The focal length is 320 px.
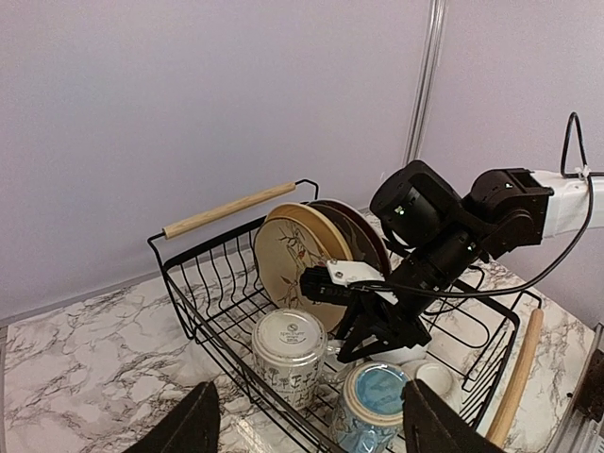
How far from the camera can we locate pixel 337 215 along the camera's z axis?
1.518ft

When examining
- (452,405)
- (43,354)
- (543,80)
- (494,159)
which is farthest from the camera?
(494,159)

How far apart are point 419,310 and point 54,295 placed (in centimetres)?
66.5

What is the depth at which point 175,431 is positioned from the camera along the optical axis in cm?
6.2

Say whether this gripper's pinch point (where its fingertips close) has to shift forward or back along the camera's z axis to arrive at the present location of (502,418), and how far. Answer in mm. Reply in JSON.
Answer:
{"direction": "forward", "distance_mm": 115}

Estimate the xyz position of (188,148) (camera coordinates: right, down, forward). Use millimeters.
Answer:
(-221, -157, 550)

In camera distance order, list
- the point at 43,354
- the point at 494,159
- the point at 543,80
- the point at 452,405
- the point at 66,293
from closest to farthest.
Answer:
the point at 452,405 < the point at 43,354 < the point at 66,293 < the point at 543,80 < the point at 494,159

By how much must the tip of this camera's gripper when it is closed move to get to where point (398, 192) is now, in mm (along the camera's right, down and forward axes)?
(80, -89, 184)

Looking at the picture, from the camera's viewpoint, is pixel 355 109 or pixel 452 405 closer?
pixel 452 405

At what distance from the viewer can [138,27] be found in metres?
0.38

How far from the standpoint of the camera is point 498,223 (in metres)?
0.25

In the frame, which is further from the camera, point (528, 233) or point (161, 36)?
point (161, 36)

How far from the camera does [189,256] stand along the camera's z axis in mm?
444

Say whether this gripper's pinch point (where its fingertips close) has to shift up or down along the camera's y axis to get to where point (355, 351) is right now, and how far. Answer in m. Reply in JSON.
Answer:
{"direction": "down", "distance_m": 0.084}

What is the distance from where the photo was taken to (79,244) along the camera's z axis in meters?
0.50

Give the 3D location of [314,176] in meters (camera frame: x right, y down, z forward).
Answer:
(0.017, -0.138, 0.775)

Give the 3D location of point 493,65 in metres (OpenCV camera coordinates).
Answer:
(0.478, -0.432, 0.648)

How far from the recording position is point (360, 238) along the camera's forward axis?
1.480 ft

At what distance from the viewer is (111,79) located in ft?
1.33

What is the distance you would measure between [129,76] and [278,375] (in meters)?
0.49

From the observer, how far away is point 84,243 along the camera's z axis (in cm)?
50.5

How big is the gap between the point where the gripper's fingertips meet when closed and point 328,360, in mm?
415

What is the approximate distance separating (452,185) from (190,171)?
2.344ft

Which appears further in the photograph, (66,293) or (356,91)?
(356,91)

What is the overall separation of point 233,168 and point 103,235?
0.29 metres

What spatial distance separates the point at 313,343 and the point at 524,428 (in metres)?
0.39

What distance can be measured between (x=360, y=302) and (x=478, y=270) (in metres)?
0.53
